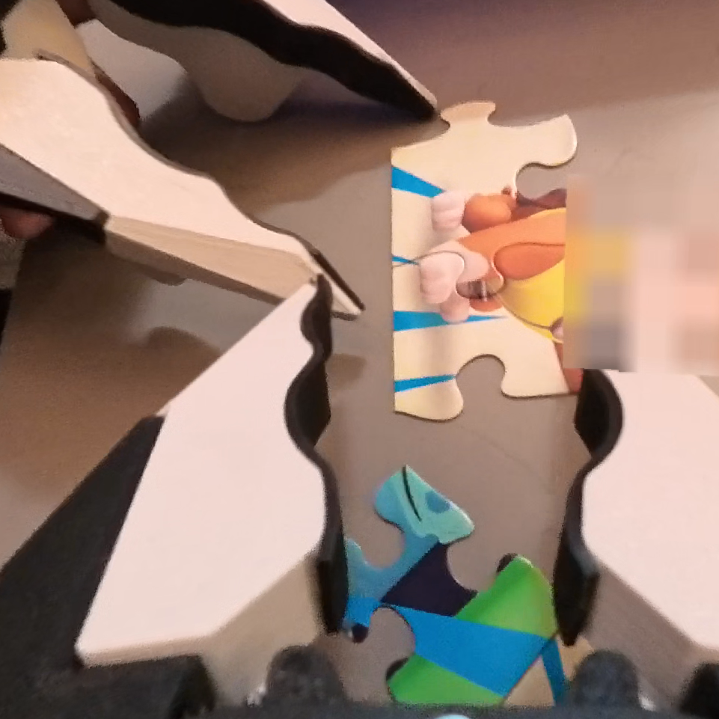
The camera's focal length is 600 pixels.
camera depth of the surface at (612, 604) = 6.7 cm
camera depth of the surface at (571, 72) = 18.0 cm
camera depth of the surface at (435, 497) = 16.9 cm
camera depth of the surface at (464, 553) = 16.3 cm
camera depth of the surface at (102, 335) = 23.4 cm
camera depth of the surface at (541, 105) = 18.1 cm
